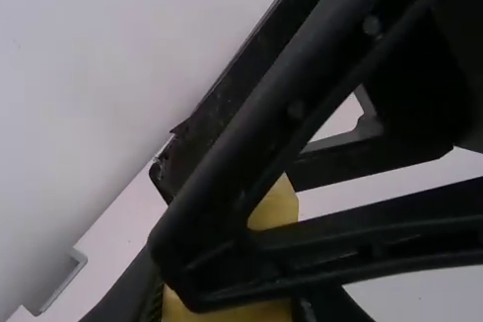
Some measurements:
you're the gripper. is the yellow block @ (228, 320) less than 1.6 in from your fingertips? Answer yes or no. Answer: yes
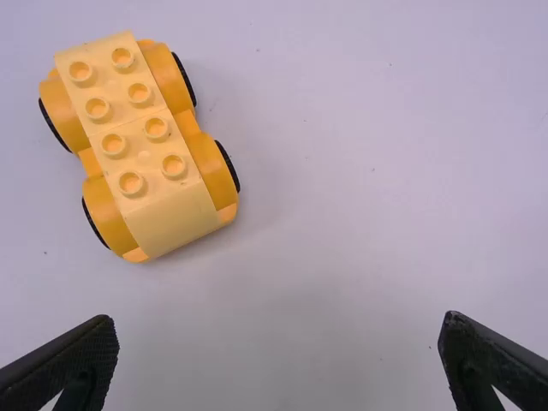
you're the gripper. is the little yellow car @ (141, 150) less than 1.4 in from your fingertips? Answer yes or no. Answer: no
